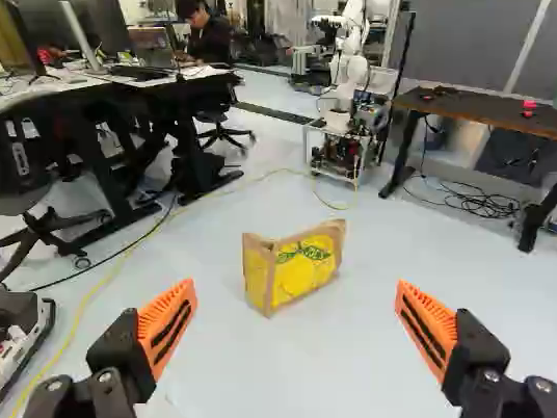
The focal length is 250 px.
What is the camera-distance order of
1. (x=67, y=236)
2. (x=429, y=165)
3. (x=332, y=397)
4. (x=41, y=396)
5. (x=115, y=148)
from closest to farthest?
1. (x=41, y=396)
2. (x=332, y=397)
3. (x=67, y=236)
4. (x=429, y=165)
5. (x=115, y=148)

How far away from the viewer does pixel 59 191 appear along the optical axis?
1.990m

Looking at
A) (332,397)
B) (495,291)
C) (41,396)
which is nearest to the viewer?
(41,396)

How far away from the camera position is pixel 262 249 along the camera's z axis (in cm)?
94.4

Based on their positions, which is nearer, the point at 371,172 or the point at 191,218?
the point at 191,218

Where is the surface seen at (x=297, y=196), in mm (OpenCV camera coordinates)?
(142, -90, 1824)

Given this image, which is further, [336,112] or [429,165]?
[429,165]

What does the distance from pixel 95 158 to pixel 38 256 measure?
2.135 ft

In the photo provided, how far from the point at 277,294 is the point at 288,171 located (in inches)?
50.73

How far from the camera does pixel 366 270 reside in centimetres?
123.3

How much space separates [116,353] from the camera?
11.1 cm

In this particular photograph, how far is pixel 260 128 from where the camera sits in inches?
119.23

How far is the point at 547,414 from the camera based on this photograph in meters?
0.074

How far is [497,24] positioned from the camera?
4.656 feet

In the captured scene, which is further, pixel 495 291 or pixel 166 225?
pixel 166 225

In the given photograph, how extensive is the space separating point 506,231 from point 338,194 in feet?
3.515

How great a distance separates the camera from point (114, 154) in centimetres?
247.7

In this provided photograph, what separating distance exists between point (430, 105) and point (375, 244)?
0.821 meters

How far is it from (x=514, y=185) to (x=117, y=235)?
2.646 metres

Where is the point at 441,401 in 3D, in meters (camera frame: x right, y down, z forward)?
(0.562, 0.666, 0.751)

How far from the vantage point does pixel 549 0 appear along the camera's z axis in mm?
1247

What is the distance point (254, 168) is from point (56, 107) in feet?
4.222

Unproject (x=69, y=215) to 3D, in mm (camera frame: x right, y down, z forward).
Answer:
(-1389, 52, 1744)
